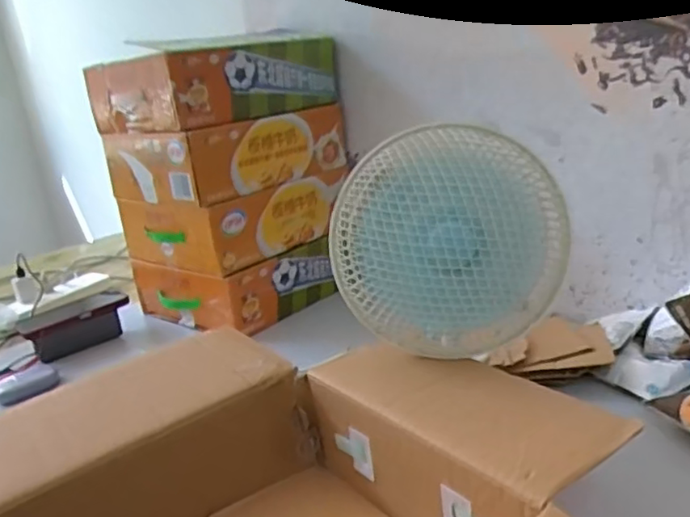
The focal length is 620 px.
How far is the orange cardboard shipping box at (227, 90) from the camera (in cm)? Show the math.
Edges: (87, 90), (335, 76)
Physical size ≈ 41.3 cm
Apparent size = √((335 − 87)² + (90 − 76)²) = 248 px
Distance from the camera = focal length × physical size / apparent size = 620 × 41.3 / 248 = 103.2 cm
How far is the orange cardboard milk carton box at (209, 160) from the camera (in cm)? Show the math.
Edges: (109, 177), (345, 144)
Physical size ≈ 40.6 cm
Apparent size = √((345 − 109)² + (177 − 144)²) = 238 px
Distance from the camera = focal length × physical size / apparent size = 620 × 40.6 / 238 = 105.8 cm
